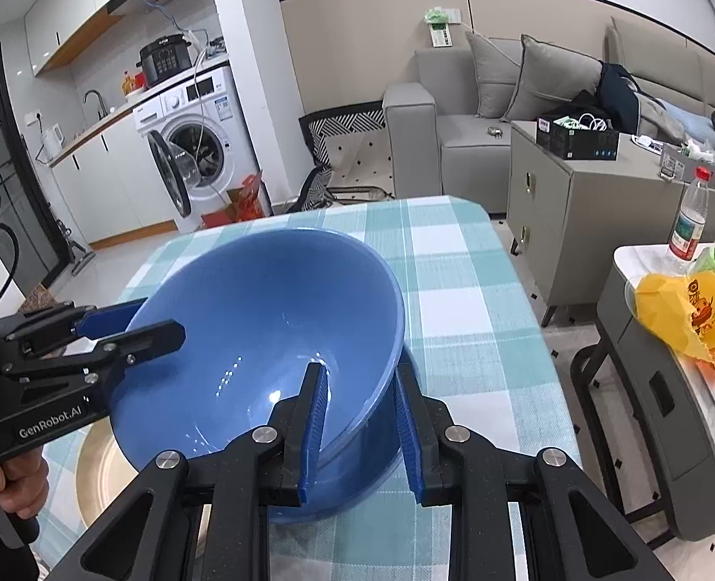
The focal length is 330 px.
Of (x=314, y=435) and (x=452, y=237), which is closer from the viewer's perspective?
(x=314, y=435)

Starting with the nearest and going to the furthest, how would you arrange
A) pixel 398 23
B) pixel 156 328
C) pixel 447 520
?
pixel 156 328
pixel 447 520
pixel 398 23

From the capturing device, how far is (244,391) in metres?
0.20

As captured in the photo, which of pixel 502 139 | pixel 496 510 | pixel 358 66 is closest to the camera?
pixel 496 510

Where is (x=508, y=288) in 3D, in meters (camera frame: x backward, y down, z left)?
(-0.369, -0.003, -0.186)

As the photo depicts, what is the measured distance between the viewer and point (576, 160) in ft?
1.78

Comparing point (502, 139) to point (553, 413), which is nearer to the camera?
point (553, 413)

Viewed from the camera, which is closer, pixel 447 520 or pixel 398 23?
pixel 447 520

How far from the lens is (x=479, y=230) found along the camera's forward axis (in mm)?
472

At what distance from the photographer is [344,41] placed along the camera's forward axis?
1.43 m

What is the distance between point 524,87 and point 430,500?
1.54 metres

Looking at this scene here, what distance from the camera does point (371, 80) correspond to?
1578 millimetres

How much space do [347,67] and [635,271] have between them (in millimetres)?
1752

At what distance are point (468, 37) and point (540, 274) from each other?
1.26m

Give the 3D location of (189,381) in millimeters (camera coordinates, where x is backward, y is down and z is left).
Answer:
(-185, 59, 110)

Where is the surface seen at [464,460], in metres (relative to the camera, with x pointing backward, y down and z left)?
(-0.067, 0.041, -0.026)

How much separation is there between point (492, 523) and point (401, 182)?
4.174 ft

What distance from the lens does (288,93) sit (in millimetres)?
1497

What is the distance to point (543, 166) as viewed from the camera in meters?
0.66

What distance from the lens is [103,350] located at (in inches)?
4.68

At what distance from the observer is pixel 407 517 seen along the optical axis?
203mm

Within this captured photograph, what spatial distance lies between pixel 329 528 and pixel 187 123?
166.5cm

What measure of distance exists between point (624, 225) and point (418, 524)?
74.3cm
